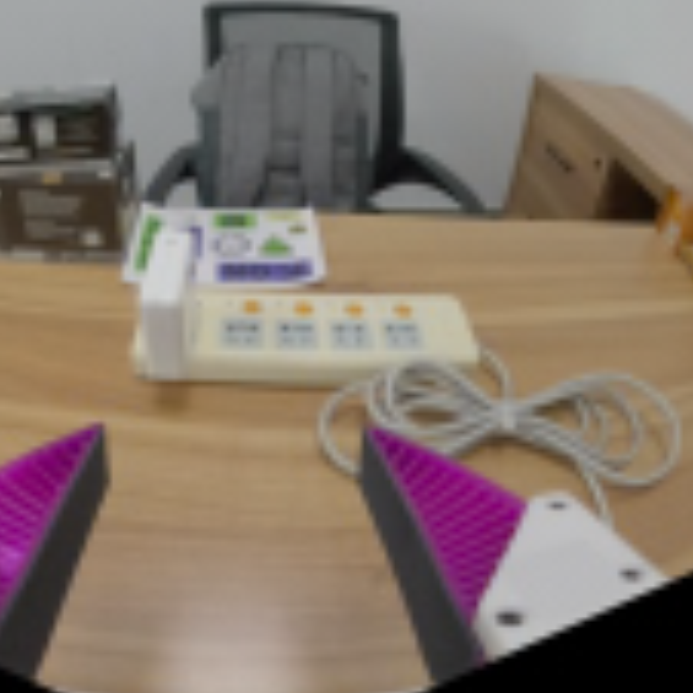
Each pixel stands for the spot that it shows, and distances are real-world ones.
Q1. need distance the spot at <76, 309> to the spot at <297, 555>
A rough figure will do. Say it as you would aloud.
A1. twenty-nine centimetres

Q2. Is the spot at <156, 3> more distant from the camera than 300 centimetres? (yes/no)
A2. no

Q3. How far is the spot at <585, 27> from where the picture was taken? A rough figure will do. Say it as you would aloud.
A3. one hundred forty-nine centimetres

Q4. Distance from the spot at <334, 334> to the spot at <616, 180>? A rough figure will do. Say it as you would aloud.
A4. eighty-nine centimetres

